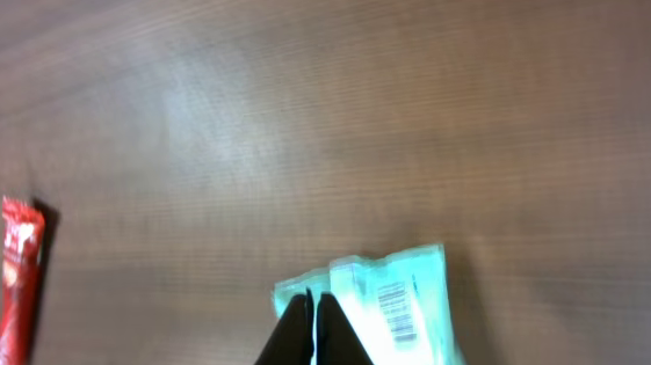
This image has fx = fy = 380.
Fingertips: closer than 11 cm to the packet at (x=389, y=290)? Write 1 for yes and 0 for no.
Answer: 1
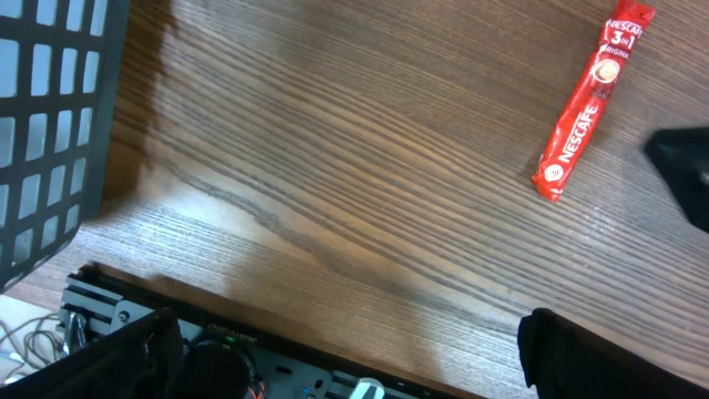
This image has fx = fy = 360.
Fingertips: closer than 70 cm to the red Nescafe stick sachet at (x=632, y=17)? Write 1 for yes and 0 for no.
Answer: 1
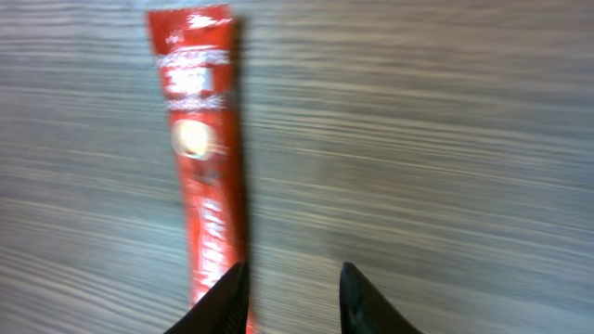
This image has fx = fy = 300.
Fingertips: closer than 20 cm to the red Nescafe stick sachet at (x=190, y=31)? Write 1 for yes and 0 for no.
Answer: 1
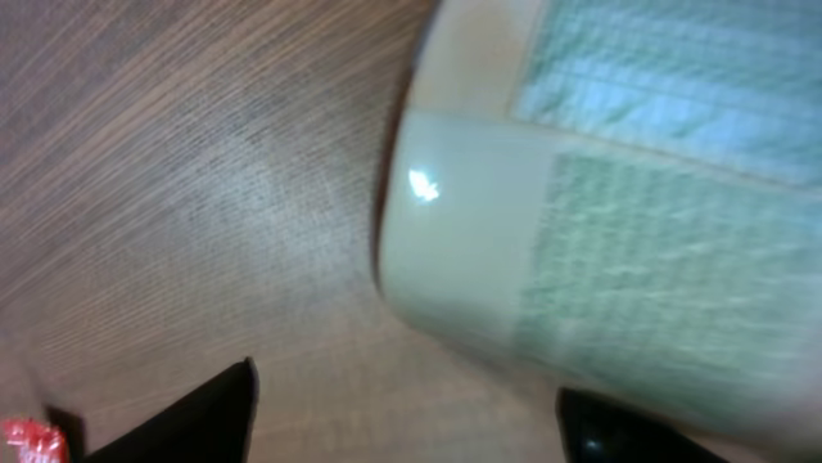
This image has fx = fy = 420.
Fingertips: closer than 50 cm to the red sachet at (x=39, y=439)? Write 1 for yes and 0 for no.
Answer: 1
